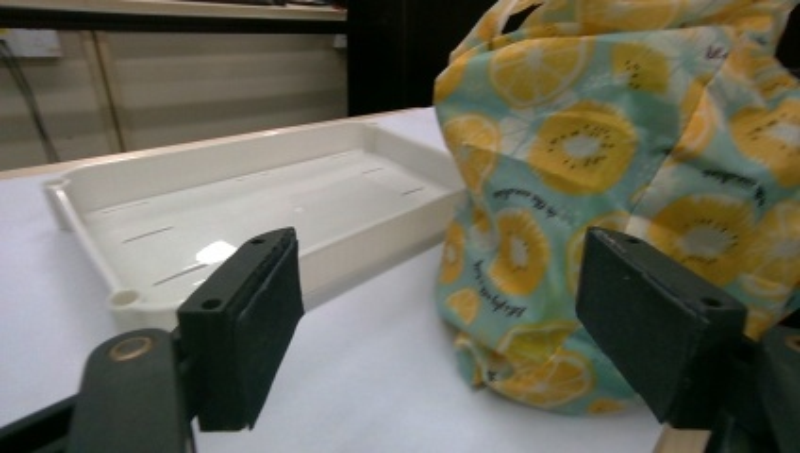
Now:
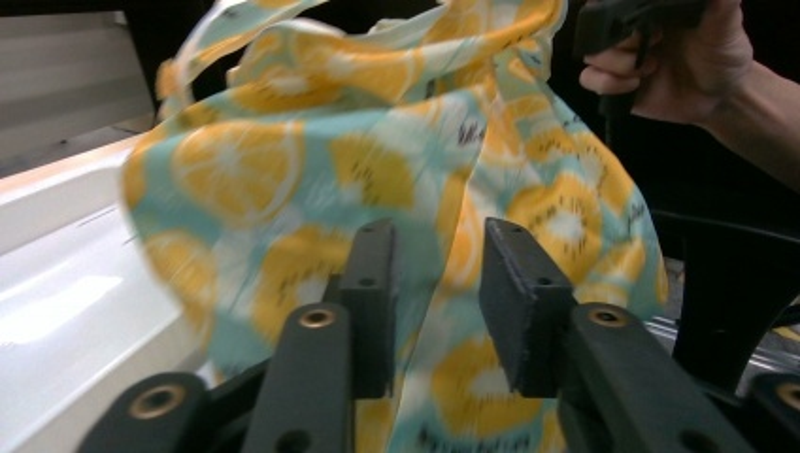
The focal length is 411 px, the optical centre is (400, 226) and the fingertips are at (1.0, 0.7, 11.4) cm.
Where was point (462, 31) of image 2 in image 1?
out of view
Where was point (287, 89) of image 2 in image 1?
[566, 29]
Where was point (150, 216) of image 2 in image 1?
[455, 104]
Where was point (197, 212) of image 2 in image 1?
[494, 98]
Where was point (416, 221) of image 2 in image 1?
[665, 102]
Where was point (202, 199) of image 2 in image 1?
[503, 88]
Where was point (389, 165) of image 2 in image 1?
[653, 61]
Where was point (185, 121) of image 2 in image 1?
[490, 47]
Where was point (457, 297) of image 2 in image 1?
[683, 163]
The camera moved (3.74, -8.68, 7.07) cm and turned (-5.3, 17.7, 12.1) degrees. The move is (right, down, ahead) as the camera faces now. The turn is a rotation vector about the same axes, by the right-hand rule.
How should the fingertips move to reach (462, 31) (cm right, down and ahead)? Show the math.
Match in image 1: out of view, so can't triangulate
Depth by eye: about 14.1 cm
Right of the camera = (x - centre x) * depth / focal length = (462 - 400) * 14.1 / 411 = 2.1 cm
Down from the camera = (y - centre y) * depth / focal length = (31 - 226) * 14.1 / 411 = -6.7 cm
From the fingertips = (right, down, depth) - fingertips = (2.1, -6.7, 14.1) - (1.0, 0.7, 11.4) = (1.1, -7.4, 2.7) cm
If I closed now, would that point be between the fingertips? no
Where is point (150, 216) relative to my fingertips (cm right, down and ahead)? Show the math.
Match in image 1: (455, 104)
Lens distortion: small
With the camera's turn undone = (455, 104) rotated by (5.3, -17.7, -12.1) degrees = (295, 63)
Shift in y = 63 - 216 = -153 px
Pixels from centre = 63 - 226 = -163 px
Depth = (focal length * move down - pixels from centre * move ahead) / shift = (411 * (-8.68) - (-163) * 7.07) / (-153) = (-3567.48 - (-1152.41)) / (-153) = -2415.07 / (-153) = 15.8 cm
Right of the camera = (x - centre x) * depth / focal length = (150 - 400) * 15.8 / 411 = -9.6 cm
Down from the camera = (y - centre y) * depth / focal length = (216 - 226) * 15.8 / 411 = -0.4 cm
From the fingertips = (right, down, depth) - fingertips = (-9.6, -0.4, 15.8) - (1.0, 0.7, 11.4) = (-10.6, -1.1, 4.4) cm
If I closed now, would that point be between the fingertips? no
